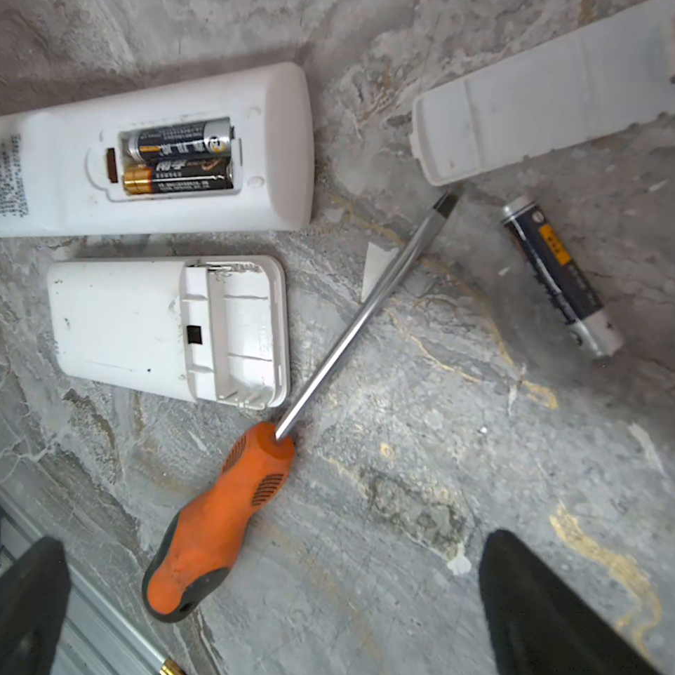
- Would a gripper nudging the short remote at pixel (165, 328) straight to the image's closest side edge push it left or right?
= left
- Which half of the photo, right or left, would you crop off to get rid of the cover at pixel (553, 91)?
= right
